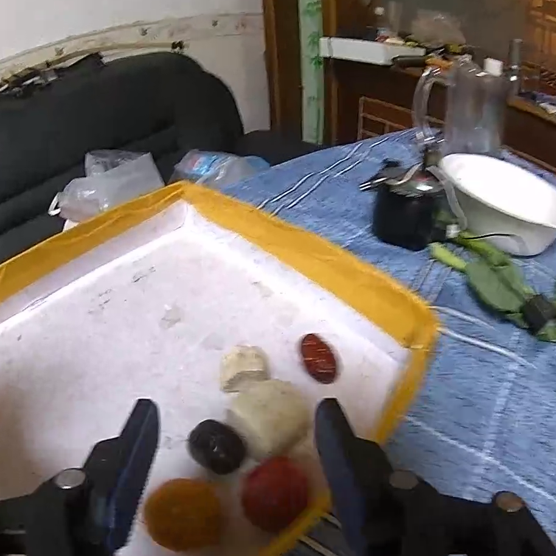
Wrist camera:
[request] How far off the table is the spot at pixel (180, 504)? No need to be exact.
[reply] Its height is 3 cm.
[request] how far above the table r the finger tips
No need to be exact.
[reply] I'd estimate 5 cm.
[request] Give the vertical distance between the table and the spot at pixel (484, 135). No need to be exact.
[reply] It's 8 cm up.
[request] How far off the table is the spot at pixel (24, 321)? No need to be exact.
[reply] Its height is 0 cm.
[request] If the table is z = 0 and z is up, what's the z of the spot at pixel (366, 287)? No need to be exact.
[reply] Its height is 3 cm.
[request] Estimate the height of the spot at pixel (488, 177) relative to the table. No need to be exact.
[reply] Its height is 4 cm.
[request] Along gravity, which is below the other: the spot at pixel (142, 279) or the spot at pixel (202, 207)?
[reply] It's the spot at pixel (142, 279).
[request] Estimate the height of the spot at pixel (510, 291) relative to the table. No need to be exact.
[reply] It's 2 cm up.
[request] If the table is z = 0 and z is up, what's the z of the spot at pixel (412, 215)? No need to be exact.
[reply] It's 3 cm up.
